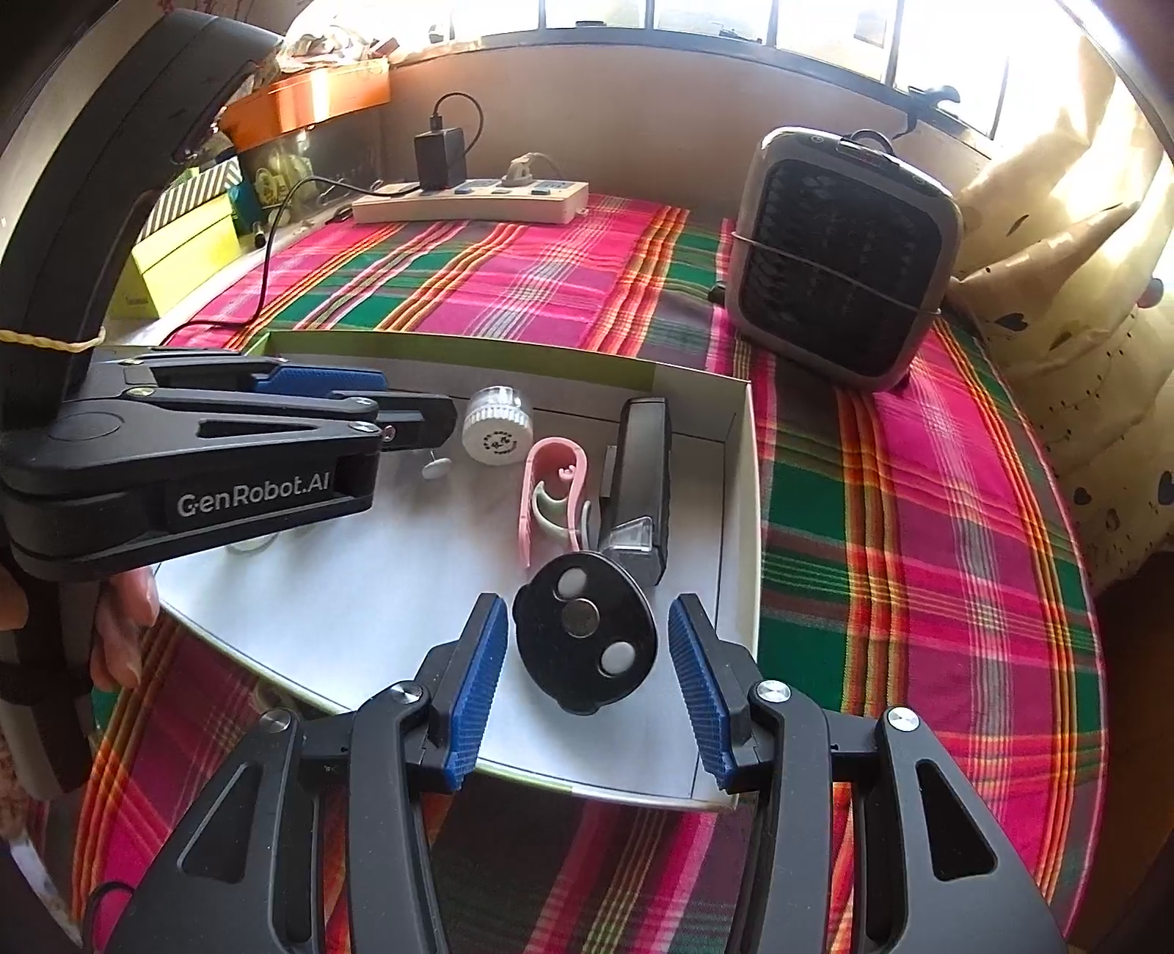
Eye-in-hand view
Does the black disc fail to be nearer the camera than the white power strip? No.
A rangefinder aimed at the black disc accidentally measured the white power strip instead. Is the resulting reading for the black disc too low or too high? Too high.
